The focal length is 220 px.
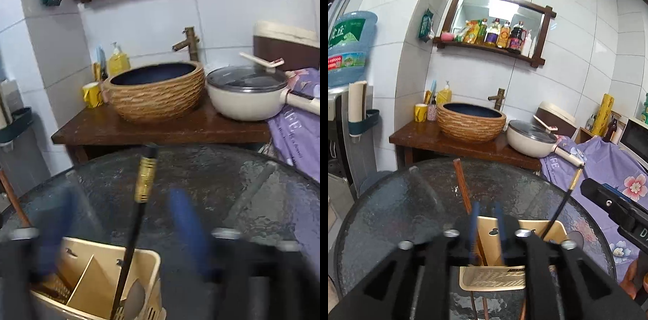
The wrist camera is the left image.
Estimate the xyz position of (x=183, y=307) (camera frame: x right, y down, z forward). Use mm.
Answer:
(41, 208, 263)

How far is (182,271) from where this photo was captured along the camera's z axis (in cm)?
31.5

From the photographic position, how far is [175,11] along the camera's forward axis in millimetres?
849

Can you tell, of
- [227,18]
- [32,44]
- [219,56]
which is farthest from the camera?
[219,56]

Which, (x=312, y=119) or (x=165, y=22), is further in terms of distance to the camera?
(x=165, y=22)

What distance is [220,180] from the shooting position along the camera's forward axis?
481 mm

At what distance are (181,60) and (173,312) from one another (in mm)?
997

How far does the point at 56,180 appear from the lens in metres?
0.559

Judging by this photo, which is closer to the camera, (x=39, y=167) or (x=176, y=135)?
(x=176, y=135)

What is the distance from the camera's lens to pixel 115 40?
97.9 cm

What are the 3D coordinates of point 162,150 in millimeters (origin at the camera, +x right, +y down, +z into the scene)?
(7, -25, 617)

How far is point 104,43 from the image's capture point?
39.30 inches

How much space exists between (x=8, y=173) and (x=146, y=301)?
0.880m

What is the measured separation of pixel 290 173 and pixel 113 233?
398 mm

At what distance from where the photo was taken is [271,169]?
476mm

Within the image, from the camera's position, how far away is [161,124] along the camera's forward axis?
29.03 inches

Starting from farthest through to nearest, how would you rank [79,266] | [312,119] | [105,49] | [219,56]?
1. [105,49]
2. [219,56]
3. [312,119]
4. [79,266]

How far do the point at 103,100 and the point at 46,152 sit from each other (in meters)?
0.378

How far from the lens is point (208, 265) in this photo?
0.081 meters

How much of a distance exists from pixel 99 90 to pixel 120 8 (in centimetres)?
42.5

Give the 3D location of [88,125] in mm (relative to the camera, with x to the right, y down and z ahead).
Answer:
(-280, -135, 845)

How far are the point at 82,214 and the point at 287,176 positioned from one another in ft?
1.495

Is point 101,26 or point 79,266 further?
point 101,26
